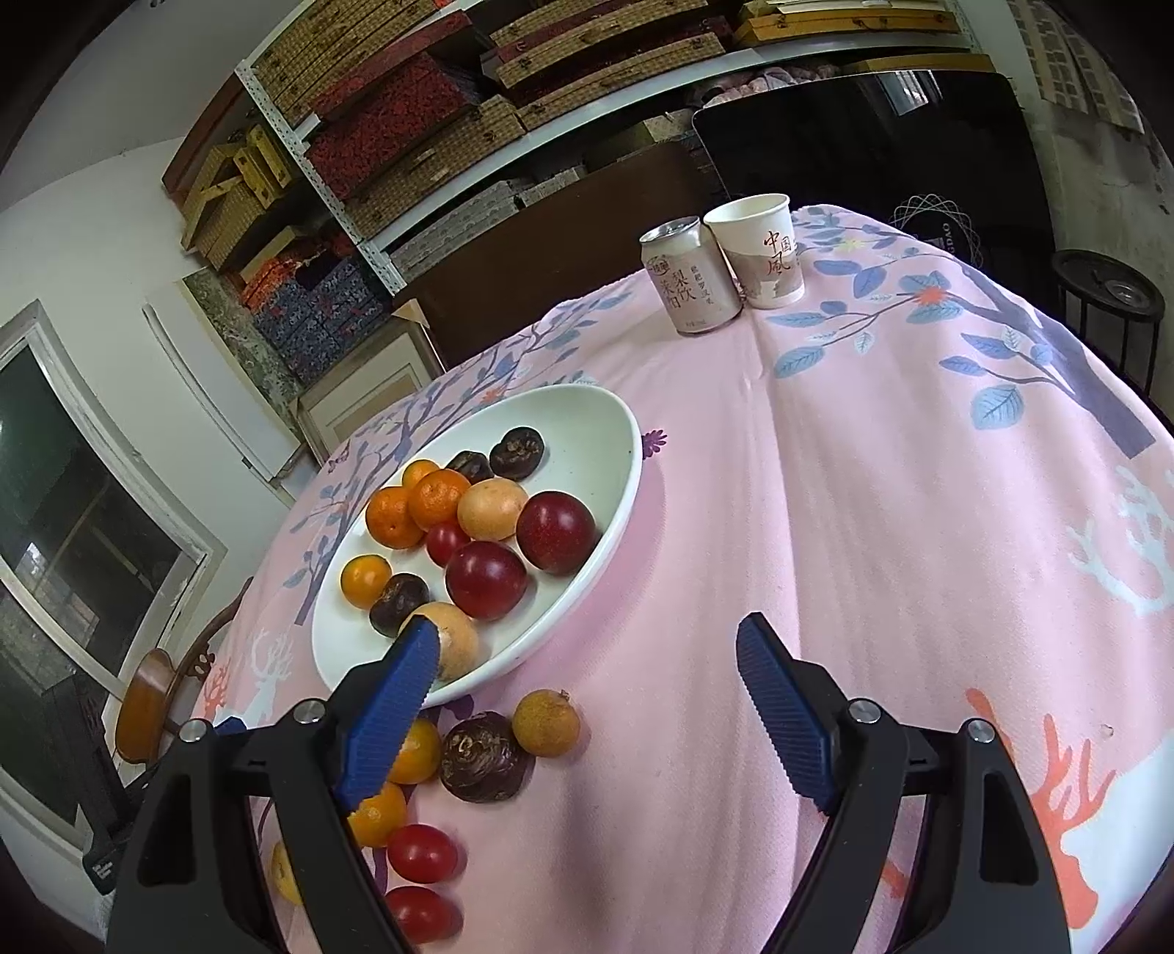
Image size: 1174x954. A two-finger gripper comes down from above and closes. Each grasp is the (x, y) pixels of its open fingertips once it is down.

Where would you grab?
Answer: [[497, 700], [542, 798]]

